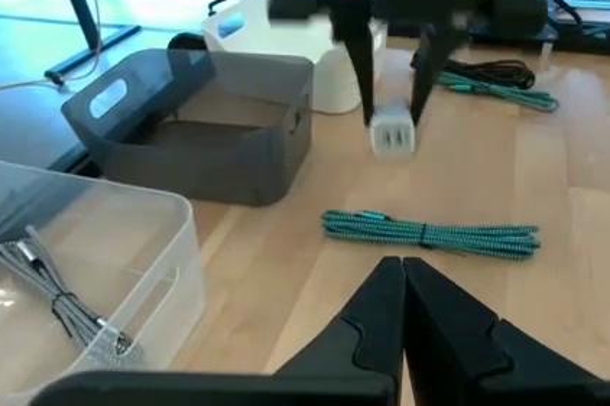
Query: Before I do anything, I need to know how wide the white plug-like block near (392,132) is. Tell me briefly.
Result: 3.2cm or so.
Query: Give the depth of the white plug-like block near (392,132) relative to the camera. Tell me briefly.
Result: Close to 35.3cm.
